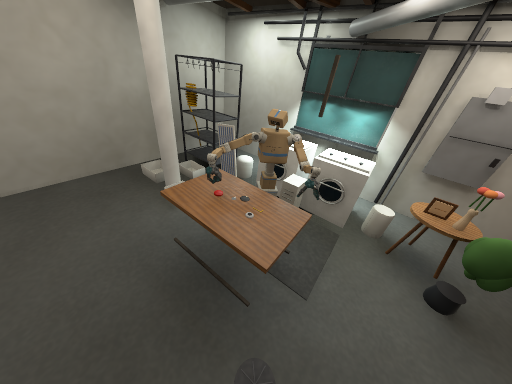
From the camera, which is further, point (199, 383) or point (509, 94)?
point (509, 94)

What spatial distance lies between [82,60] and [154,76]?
140.2 cm

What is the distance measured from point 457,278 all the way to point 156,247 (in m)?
3.870

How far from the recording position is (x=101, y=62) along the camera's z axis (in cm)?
286.1

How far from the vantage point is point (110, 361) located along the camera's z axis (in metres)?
1.353

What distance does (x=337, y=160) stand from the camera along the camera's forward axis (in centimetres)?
269.8

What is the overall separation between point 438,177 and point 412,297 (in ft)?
6.839

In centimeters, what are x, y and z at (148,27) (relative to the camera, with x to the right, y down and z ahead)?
(-122.7, -187.8, 207.8)

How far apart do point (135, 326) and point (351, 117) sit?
4188 millimetres

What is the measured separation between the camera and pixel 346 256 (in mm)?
2459

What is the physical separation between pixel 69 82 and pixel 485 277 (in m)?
5.448

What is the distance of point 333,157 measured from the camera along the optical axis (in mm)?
2789

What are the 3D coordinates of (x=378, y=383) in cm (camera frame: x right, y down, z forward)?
(96.1, 150.2, 142.7)

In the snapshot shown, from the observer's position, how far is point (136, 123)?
3592 millimetres

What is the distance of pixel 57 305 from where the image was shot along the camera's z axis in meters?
1.606

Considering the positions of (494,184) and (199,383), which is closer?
(199,383)

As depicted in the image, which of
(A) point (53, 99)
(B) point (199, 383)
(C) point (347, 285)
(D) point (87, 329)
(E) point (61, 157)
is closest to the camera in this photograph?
(B) point (199, 383)

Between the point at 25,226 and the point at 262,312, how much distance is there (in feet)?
9.998

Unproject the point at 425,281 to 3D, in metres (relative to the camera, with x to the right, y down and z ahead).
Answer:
(2.118, 1.118, 2.274)

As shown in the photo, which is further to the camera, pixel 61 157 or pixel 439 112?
pixel 61 157

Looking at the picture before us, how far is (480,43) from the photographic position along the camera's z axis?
2228 millimetres

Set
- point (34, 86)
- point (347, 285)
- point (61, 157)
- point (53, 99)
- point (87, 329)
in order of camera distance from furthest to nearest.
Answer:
1. point (61, 157)
2. point (53, 99)
3. point (34, 86)
4. point (347, 285)
5. point (87, 329)

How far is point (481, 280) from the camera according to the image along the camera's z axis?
1.659 meters
